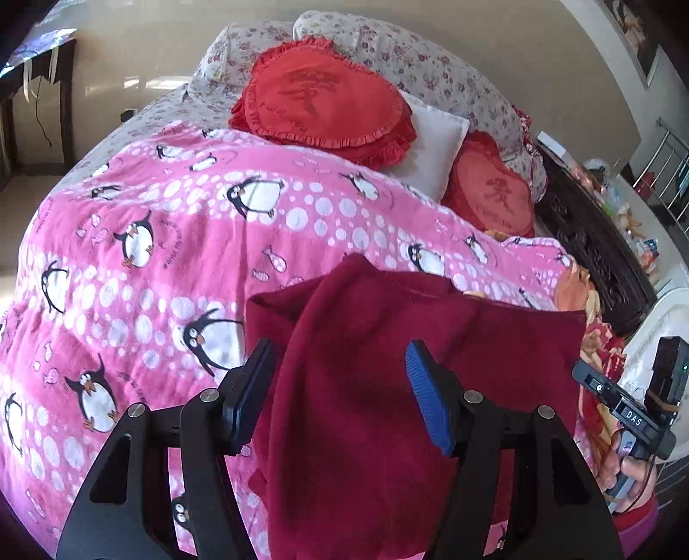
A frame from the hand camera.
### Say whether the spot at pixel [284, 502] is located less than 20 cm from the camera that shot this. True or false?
true

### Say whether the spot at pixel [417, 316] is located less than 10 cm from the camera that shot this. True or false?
false

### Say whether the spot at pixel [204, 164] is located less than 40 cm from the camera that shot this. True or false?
true

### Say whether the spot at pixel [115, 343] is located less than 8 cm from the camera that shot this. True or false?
false

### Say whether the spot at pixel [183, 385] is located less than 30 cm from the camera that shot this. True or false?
true

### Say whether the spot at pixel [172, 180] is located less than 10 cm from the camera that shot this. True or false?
false

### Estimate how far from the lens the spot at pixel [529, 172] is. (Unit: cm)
approximately 80.3 cm

